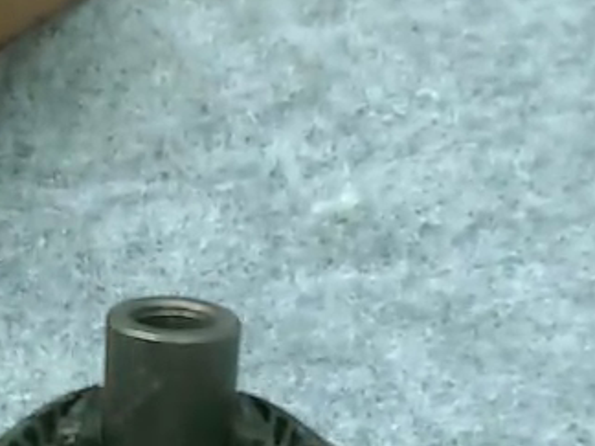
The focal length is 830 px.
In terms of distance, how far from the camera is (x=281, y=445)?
0.112 meters

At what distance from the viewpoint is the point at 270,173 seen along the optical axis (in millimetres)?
178

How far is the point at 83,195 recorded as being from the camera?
0.183m

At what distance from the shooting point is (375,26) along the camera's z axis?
0.180 meters

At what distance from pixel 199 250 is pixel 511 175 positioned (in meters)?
0.065

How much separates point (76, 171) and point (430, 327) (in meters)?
0.085

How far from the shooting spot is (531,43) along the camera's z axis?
0.175m

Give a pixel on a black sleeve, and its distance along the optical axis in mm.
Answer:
(171,367), 106 mm

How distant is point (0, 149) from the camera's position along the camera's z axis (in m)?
0.189

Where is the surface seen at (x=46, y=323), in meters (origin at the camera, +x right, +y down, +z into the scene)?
(-0.055, 0.022, 0.179)

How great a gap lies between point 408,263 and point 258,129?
43mm

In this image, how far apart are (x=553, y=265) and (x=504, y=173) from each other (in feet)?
0.067

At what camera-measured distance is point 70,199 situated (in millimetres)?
184

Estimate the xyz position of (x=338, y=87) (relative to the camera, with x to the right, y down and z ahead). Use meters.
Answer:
(0.009, -0.029, 0.179)

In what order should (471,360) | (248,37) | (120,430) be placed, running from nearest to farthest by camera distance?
(120,430) < (471,360) < (248,37)

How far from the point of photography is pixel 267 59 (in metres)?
0.183

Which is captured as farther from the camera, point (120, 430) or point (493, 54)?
point (493, 54)

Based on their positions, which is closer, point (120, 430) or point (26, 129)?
point (120, 430)
